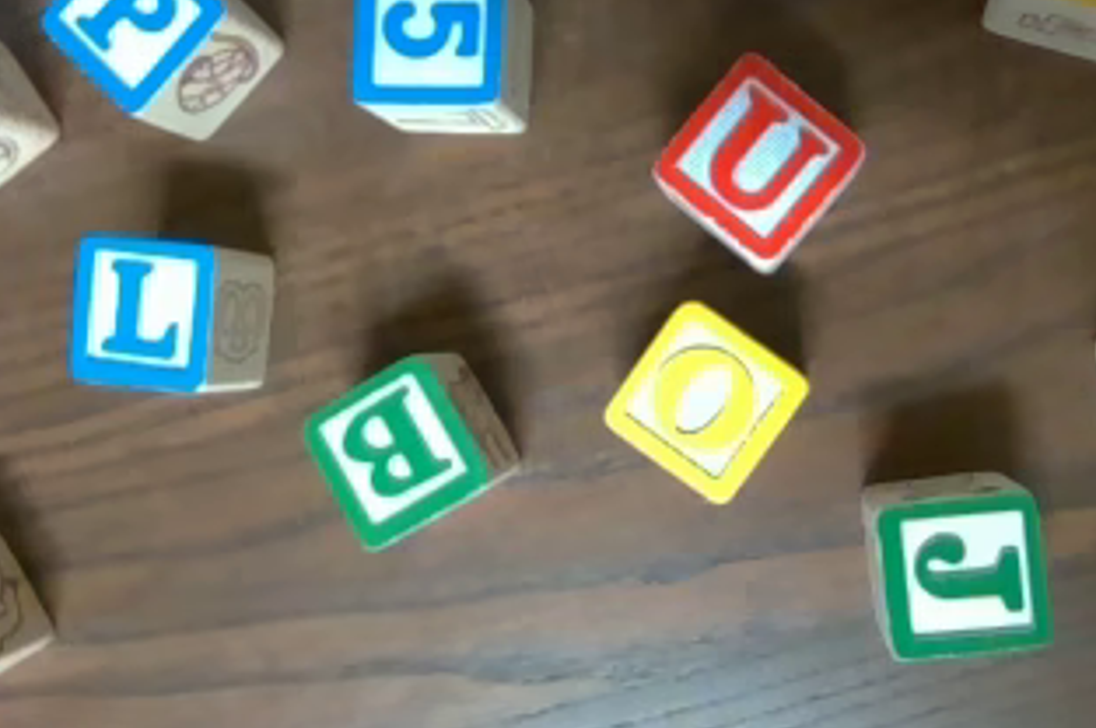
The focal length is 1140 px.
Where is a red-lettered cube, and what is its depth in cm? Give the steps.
Location: (761, 159)
Edge pixels: (708, 226), (810, 102)
Apparent span = √((810 − 708)² + (226 − 102)²) = 161 px
True span ≈ 3.0 cm
Depth = focal length × true span ÷ apparent span = 1140 × 3.0 ÷ 161 = 21.2 cm
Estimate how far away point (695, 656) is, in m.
0.25
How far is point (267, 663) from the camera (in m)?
0.26
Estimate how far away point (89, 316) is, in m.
0.23
